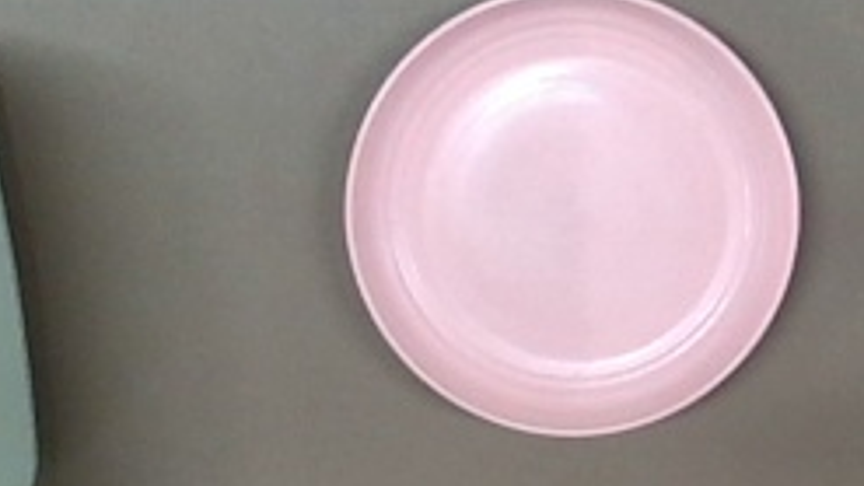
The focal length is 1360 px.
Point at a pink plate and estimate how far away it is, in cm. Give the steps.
Pixel: (575, 208)
Endpoints: (344, 211), (799, 211)
Span in the image = 799 - 344 = 455 px
Physical span ≈ 20.3 cm
Depth = focal length · physical span / span in the image = 1360 · 20.3 / 455 = 60.7 cm
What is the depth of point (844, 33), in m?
0.590
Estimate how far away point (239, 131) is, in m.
0.617
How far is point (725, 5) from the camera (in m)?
0.591
